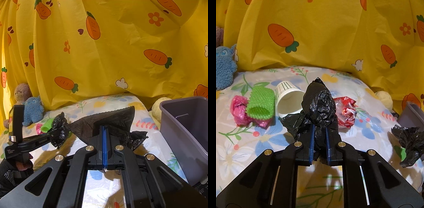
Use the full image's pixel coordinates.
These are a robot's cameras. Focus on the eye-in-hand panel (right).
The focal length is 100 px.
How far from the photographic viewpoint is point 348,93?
31.3 centimetres

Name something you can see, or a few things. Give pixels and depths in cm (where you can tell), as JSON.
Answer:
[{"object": "red wrapper", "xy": [345, 112]}, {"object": "cream plush", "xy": [385, 99], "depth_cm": 39.7}, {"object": "green mesh sleeve", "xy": [261, 104]}, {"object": "pink plastic wad", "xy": [238, 110], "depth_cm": 13.4}, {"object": "white paper cup", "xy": [287, 102], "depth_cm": 18.0}, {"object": "crumpled black plastic bag", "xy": [319, 102], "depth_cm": 11.4}]

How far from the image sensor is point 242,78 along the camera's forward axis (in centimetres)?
26.2

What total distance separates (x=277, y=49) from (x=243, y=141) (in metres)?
0.372

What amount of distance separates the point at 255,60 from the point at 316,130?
0.342 meters

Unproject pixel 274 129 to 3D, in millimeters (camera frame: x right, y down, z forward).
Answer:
(-90, 50, 173)

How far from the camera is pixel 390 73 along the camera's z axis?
47.3cm

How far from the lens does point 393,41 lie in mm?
337

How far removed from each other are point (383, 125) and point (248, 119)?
0.342 meters

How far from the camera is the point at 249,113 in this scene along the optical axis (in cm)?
13.7

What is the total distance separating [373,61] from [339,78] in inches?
9.63

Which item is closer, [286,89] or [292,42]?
[286,89]

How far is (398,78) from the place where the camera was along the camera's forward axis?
0.468 metres

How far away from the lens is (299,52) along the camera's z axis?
365mm

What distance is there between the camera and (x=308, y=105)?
11.4cm

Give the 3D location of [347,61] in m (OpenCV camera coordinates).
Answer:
(0.110, -0.170, 0.356)

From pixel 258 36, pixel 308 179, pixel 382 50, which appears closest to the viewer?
pixel 308 179

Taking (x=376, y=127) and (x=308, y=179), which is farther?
(x=376, y=127)
